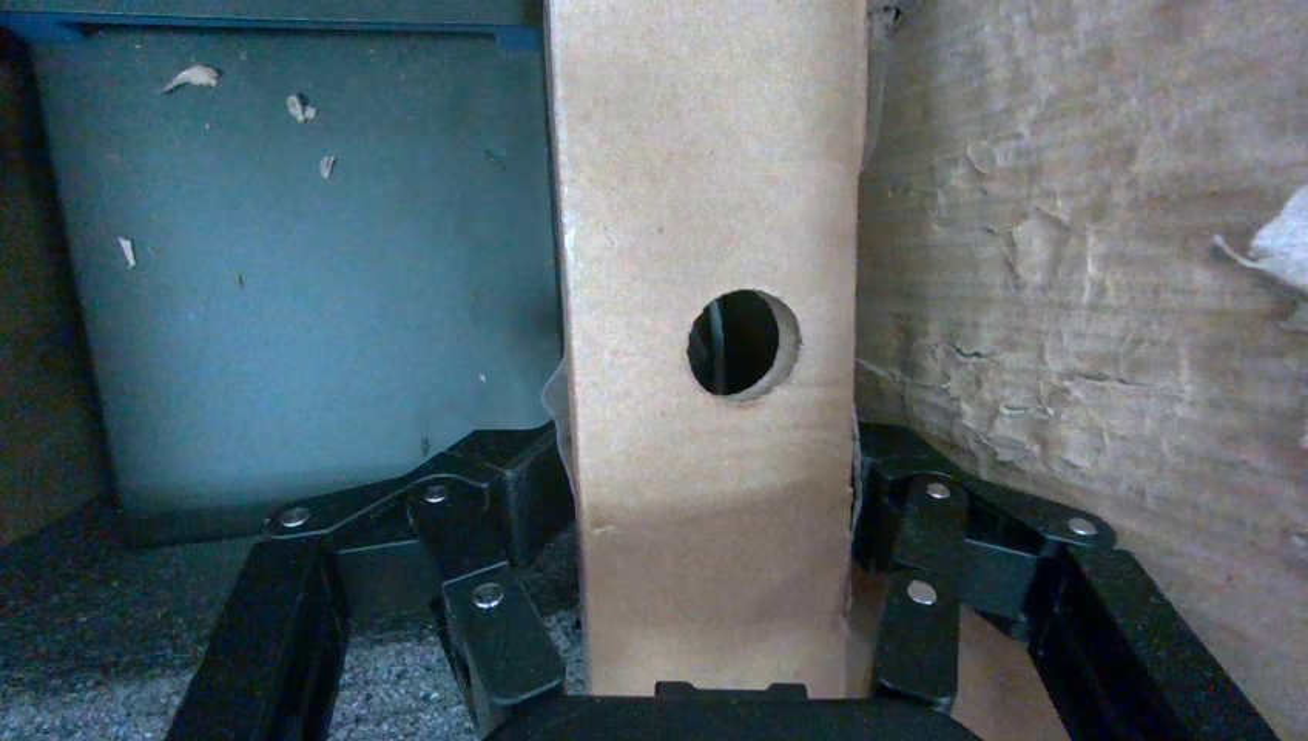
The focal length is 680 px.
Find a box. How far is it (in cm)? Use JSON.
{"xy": [702, 230], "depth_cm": 11.4}
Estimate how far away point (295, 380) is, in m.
0.25
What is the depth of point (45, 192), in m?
0.22
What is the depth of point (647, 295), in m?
0.11
